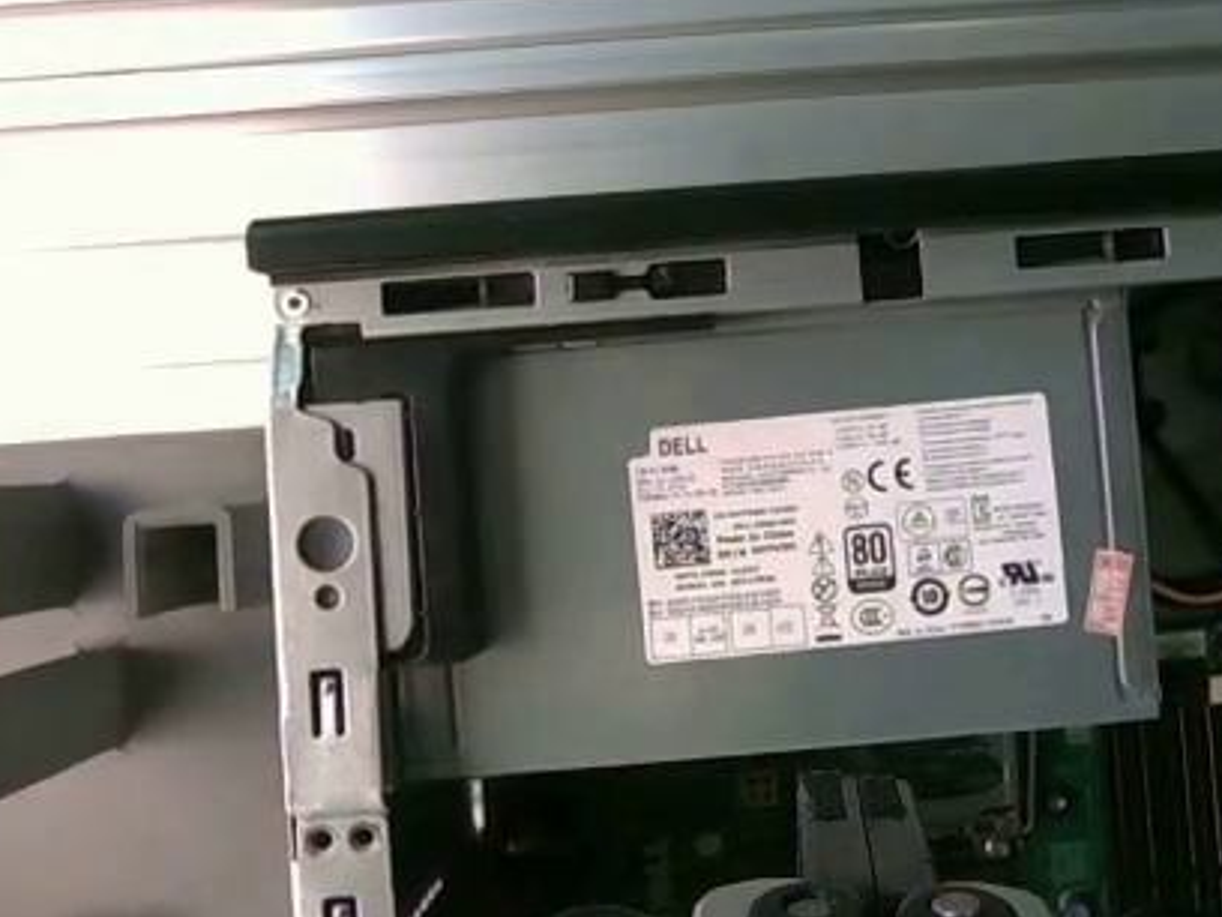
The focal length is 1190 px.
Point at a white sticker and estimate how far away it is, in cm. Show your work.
Pixel: (885, 522)
Endpoints: (638, 548), (1056, 509)
Apparent span = √((1056 - 638)² + (548 - 509)²) = 420 px
Physical span ≈ 7.6 cm
Depth = focal length × physical span / apparent span = 1190 × 7.6 / 420 = 21.5 cm
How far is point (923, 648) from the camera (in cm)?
21.5
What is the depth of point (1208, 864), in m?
0.35
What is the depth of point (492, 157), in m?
0.38
